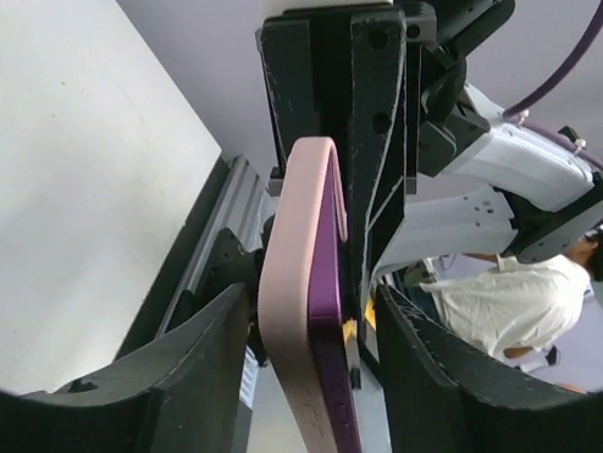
Is pixel [215, 447] out past 30 centimetres from the camera? (yes/no)
No
Find which of pixel [576, 336] and pixel [122, 320] lies farther from the camera.
Pixel [576, 336]
Work out whether pixel [27, 302] or pixel [593, 344] is the more distant one.
Pixel [593, 344]
Is pixel [131, 86] in excess of 30 centimetres from the lens? (yes/no)
Yes
So how far is pixel [122, 320] from pixel [593, 344], in cm? Roughly is fine. Write numbers in words.
Three hundred eighty-six centimetres
What's the depth of pixel [283, 287] in this frame, in cm? Roughly is fine. Write numbers in words.
Eleven centimetres
